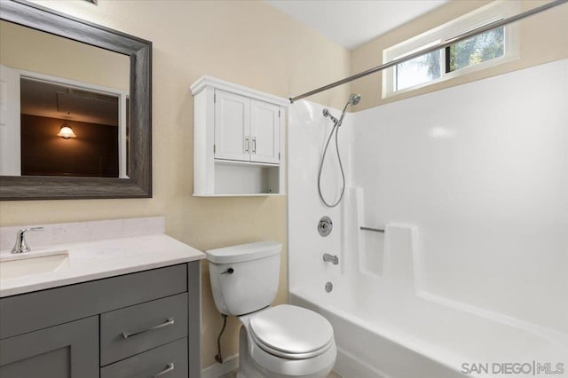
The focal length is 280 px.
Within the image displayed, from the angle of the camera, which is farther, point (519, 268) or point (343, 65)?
point (343, 65)

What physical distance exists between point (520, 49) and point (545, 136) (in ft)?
1.99

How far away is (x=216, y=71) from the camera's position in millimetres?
1751

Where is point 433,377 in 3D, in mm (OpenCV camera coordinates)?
(695, 877, 1286)

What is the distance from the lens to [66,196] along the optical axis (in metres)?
1.25

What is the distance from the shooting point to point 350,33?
7.87ft

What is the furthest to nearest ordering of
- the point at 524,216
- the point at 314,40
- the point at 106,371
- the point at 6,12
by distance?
1. the point at 314,40
2. the point at 524,216
3. the point at 6,12
4. the point at 106,371

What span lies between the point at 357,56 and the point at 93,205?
2.49 m

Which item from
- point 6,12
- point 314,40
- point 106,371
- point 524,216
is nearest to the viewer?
point 106,371

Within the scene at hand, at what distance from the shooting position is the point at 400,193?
2.23 metres

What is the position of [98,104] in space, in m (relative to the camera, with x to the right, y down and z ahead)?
(-0.91, -0.41, 1.35)

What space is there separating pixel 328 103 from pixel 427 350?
1.94 metres

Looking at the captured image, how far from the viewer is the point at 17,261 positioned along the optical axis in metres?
1.06

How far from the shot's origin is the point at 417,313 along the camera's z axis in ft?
6.59

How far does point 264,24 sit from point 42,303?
201 cm

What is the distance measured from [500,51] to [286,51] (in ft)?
4.85

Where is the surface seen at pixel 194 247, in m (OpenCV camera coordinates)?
(-0.53, 0.35, 1.65)

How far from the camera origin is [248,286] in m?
1.59

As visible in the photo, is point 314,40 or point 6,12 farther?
point 314,40

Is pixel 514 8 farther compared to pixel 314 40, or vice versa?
pixel 314 40

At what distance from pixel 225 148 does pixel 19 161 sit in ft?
2.93

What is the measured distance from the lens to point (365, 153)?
248 cm

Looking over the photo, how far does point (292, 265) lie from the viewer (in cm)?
211
